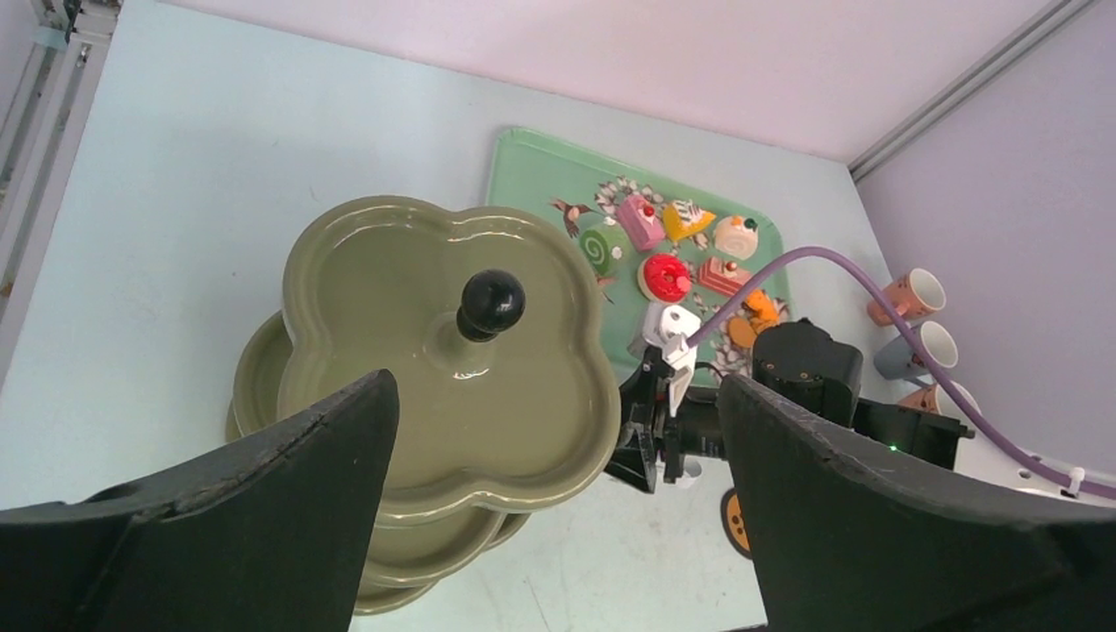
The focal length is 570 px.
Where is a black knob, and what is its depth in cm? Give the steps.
Pixel: (491, 300)
Edges: (460, 299), (521, 314)
Size in pixels = √((521 - 460)² + (314 - 299)²) = 63 px
Physical size ≈ 2.8 cm
Depth = focal length · physical size / size in pixels = 570 · 2.8 / 63 = 25.3 cm
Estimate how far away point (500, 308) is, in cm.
25.5
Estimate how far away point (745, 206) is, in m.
0.874
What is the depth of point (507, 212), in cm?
35.8
